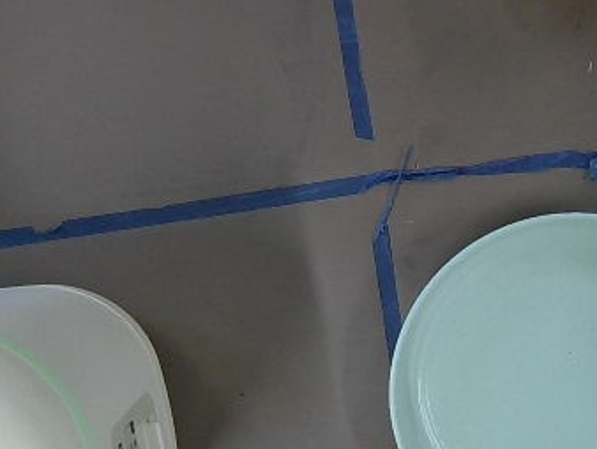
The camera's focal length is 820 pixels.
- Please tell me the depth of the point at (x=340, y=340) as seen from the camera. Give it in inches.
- 18.5 inches
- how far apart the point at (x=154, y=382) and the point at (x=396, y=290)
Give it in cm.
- 14.1 centimetres
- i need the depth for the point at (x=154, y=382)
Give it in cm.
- 43.7 centimetres
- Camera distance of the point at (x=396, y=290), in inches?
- 18.2 inches
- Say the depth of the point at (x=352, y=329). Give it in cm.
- 46.8 centimetres
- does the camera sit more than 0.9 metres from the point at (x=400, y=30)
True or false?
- false
